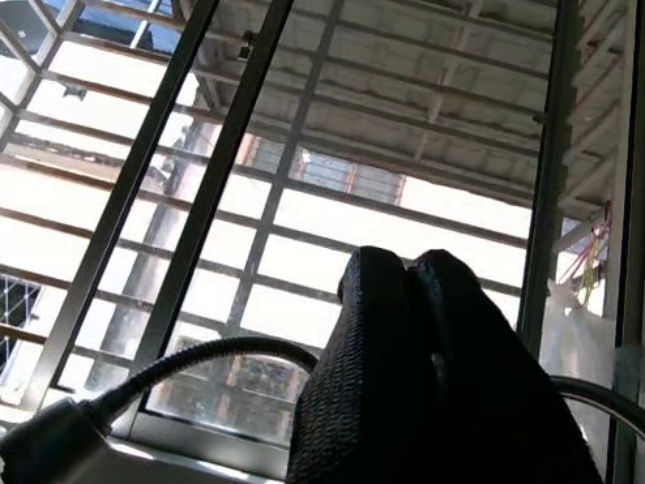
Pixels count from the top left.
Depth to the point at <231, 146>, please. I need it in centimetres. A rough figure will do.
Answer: 83 cm
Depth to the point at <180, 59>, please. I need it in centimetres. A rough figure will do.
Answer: 88 cm
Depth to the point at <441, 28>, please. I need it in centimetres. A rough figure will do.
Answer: 101 cm
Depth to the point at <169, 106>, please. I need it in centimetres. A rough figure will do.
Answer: 84 cm
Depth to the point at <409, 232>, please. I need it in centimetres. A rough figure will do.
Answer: 85 cm
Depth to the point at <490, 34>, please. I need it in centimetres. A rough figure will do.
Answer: 99 cm
